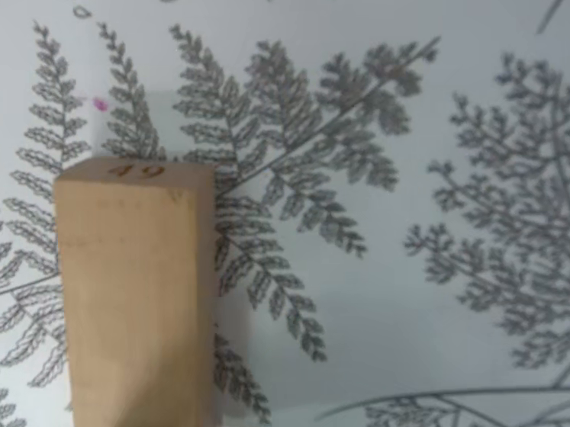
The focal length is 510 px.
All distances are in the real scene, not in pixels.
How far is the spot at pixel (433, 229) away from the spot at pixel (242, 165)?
Roughly 3.3 cm
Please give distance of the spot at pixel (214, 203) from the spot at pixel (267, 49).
Roughly 2.7 cm
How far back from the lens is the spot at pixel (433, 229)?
Roughly 9.5 cm
